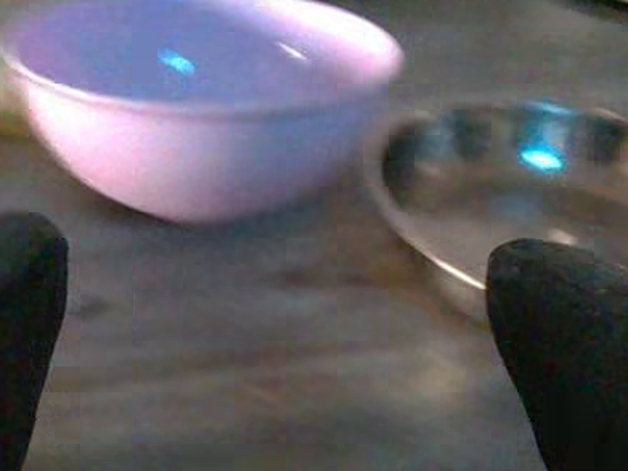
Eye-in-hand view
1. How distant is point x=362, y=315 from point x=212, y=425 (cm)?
Approximately 6.2 cm.
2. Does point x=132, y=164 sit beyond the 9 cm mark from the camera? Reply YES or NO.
YES.
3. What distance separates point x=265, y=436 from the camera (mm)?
Somewhere near 163 mm.
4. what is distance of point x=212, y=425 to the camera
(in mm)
The camera is 164 mm from point x=212, y=425.
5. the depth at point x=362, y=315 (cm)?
I'd say 20.5 cm.
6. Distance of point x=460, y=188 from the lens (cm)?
That's 25.5 cm.
